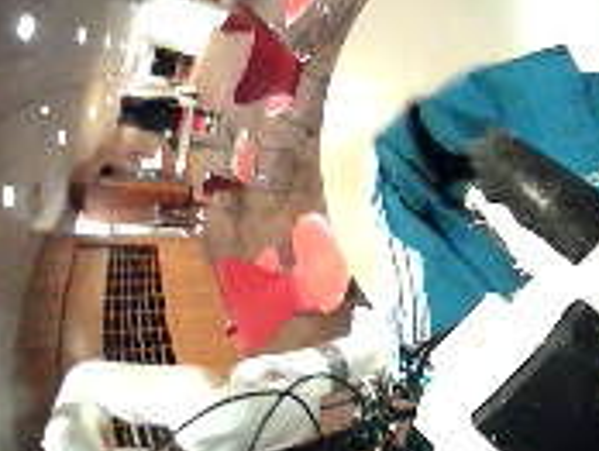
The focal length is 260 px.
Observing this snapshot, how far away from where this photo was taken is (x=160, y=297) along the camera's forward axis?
3574 millimetres

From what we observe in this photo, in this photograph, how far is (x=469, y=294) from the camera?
299mm

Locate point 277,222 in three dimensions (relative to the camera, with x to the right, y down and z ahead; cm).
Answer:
(-22.4, -3.4, 263.2)

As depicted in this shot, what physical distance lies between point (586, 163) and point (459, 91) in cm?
20.4

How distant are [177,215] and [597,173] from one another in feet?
18.23

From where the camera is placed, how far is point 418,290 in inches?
14.99

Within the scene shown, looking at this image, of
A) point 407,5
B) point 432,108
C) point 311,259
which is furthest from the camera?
point 311,259

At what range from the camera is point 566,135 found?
0.20 meters

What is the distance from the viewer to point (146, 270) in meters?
3.91

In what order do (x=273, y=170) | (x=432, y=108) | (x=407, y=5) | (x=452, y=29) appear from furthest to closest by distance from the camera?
(x=273, y=170), (x=407, y=5), (x=452, y=29), (x=432, y=108)

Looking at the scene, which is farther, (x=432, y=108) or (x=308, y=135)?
(x=308, y=135)

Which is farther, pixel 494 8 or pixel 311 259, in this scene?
pixel 311 259

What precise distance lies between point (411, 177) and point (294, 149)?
7.166ft

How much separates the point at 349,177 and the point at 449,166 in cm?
25.6

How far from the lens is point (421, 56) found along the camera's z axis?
39.6 cm

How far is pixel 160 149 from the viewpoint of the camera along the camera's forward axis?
17.042 feet

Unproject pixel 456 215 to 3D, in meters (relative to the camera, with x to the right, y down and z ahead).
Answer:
(0.202, -0.015, 0.303)

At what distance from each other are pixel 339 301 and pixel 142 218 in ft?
15.91

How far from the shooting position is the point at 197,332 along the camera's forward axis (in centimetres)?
332.4

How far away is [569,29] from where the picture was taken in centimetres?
17.3

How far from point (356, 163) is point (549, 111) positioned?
368 mm

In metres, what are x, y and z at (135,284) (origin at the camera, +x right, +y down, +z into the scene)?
(-2.433, 0.817, 3.618)

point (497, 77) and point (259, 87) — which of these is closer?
point (497, 77)
